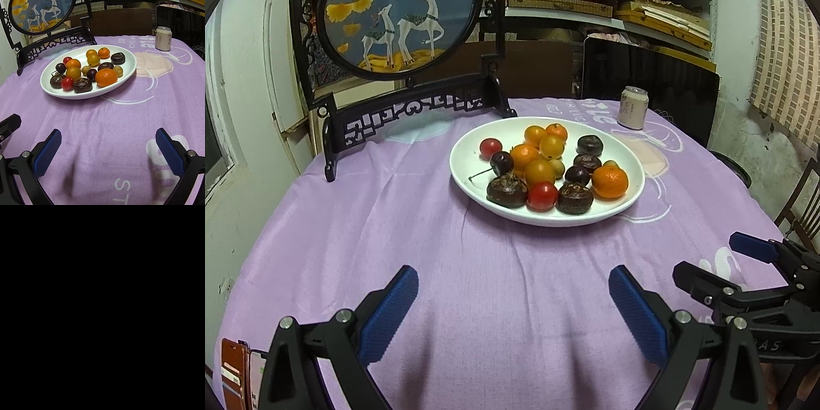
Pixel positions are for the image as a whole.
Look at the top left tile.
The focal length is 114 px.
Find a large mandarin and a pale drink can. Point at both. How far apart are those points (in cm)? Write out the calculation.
Large mandarin: pixel (106, 77), depth ≈ 22.3 cm
Pale drink can: pixel (163, 38), depth ≈ 34.8 cm
Difference across the image ≈ 27.1 cm
Depth difference = 34.8 − 22.3 = 12.5 cm
Total distance = √(difference across the image² + depth difference²) = √(27.1² + 12.5²) = 29.8 cm
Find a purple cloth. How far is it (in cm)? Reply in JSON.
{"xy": [175, 96], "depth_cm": 21.1}
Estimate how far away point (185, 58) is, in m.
0.323
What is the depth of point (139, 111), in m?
0.202
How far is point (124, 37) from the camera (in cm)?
51.8
